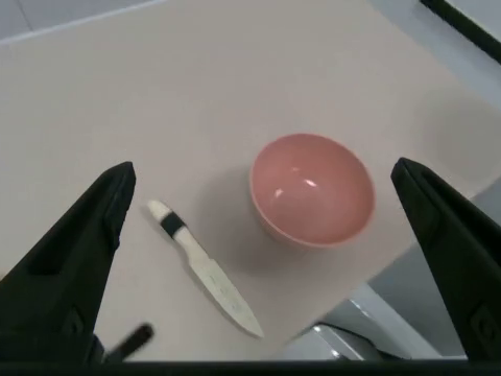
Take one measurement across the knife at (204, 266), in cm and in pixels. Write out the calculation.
Physical size ≈ 20.1 cm
Endpoints: (155, 200), (256, 336)
Size in pixels = sqrt((256 - 155)^2 + (336 - 200)^2) = 169 px
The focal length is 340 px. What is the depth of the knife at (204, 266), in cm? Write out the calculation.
Depth = focal length * physical size / size in pixels = 340 * 20.1 / 169 = 40.4 cm
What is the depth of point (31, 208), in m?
0.426
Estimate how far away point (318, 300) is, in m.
0.403
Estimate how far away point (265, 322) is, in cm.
38.5
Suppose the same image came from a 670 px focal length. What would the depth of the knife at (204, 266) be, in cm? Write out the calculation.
Depth = focal length * physical size / size in pixels = 670 * 20.1 / 169 = 79.7 cm
